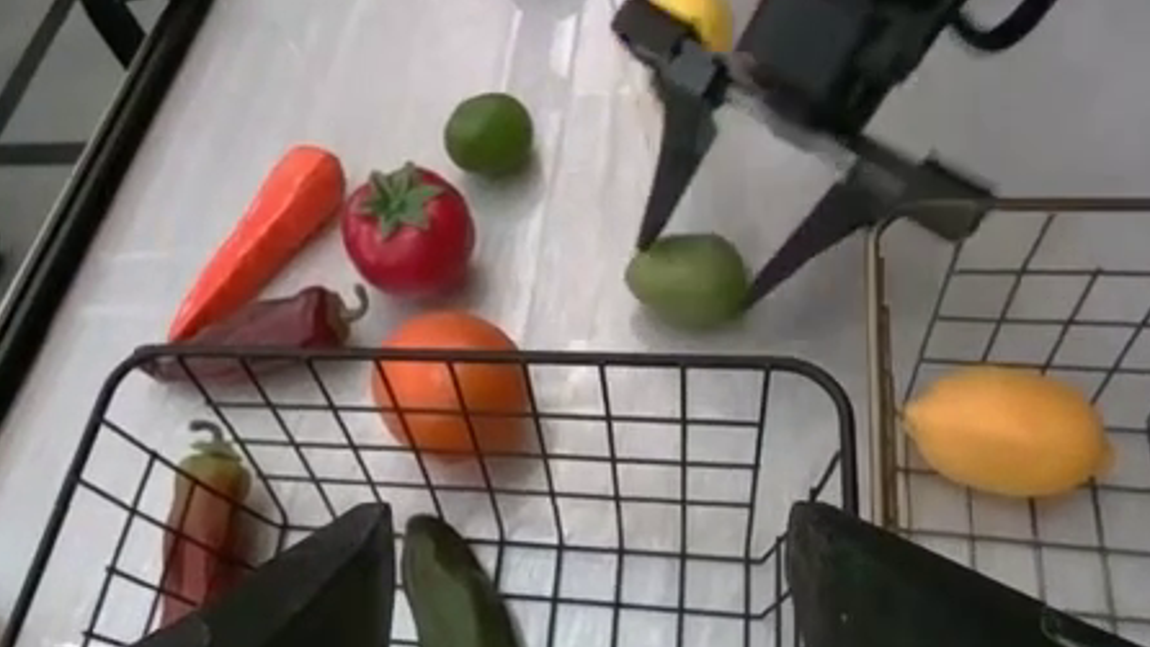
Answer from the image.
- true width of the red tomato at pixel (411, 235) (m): 0.067
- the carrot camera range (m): 0.491
